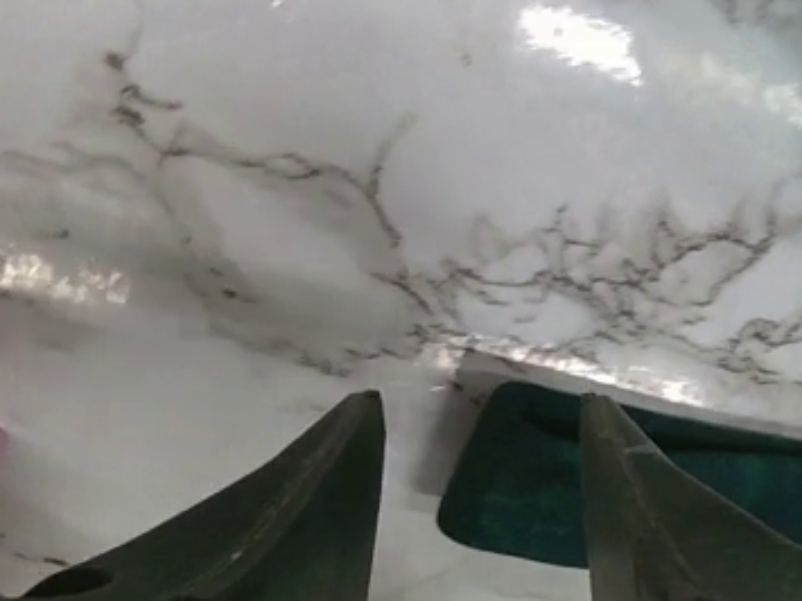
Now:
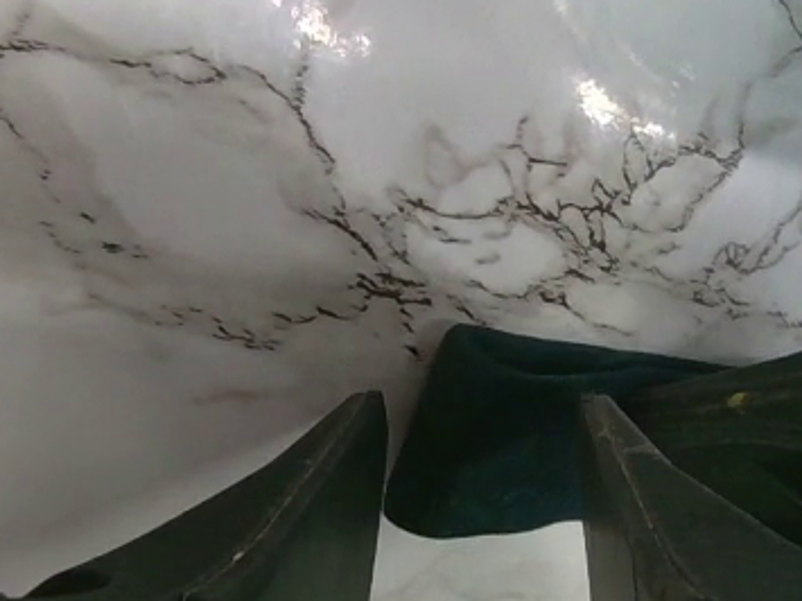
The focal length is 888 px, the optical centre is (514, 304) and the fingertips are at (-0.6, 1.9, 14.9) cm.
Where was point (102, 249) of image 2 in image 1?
[223, 295]
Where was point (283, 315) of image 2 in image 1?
[353, 351]
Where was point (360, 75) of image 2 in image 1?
[422, 173]
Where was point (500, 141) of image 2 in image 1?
[540, 225]
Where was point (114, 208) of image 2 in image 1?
[233, 266]
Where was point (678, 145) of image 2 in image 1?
[707, 233]
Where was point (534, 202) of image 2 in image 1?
[568, 275]
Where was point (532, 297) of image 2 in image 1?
[563, 352]
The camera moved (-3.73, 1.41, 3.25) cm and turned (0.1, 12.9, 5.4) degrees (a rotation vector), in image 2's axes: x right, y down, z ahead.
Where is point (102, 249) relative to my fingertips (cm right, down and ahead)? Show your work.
In image 1: (223, 295)
Lens distortion: small
Corrected for the turn = (223, 295) rotated by (-0.1, -12.9, -5.4) degrees = (-20, 336)
Shift in x = -20 - 102 = -122 px
Pixels from centre = -20 - 514 = -534 px
Depth = (focal length * move right - pixels from centre * move ahead) / shift = (888 * (-3.73) - (-534) * 3.25) / (-122) = (-3312.24 - (-1735.5)) / (-122) = -1576.74 / (-122) = 12.9 cm
Right of the camera = (x - centre x) * depth / focal length = (102 - 514) * 12.9 / 888 = -6.0 cm
Down from the camera = (y - centre y) * depth / focal length = (249 - 304) * 12.9 / 888 = -0.8 cm
From the fingertips = (right, down, depth) - fingertips = (-6.0, -0.8, 12.9) - (-0.6, 1.9, 14.9) = (-5.4, -2.7, -2.0) cm
If I closed now, would that point be between the fingertips? no
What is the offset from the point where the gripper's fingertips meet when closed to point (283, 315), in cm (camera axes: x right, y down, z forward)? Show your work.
In image 1: (353, 351)
Lens distortion: small
Corrected for the turn = (353, 351) rotated by (-0.1, -12.9, -5.4) degrees = (140, 382)
Shift in x = 140 - 283 = -143 px
Pixels from centre = 140 - 514 = -374 px
Depth = (focal length * move right - pixels from centre * move ahead) / shift = (888 * (-3.73) - (-374) * 3.25) / (-143) = (-3312.24 - (-1215.5)) / (-143) = -2096.74 / (-143) = 14.7 cm
Right of the camera = (x - centre x) * depth / focal length = (283 - 514) * 14.7 / 888 = -3.8 cm
Down from the camera = (y - centre y) * depth / focal length = (315 - 304) * 14.7 / 888 = 0.2 cm
From the fingertips = (right, down, depth) - fingertips = (-3.8, 0.2, 14.7) - (-0.6, 1.9, 14.9) = (-3.2, -1.7, -0.2) cm
If I closed now, would that point be between the fingertips? maybe
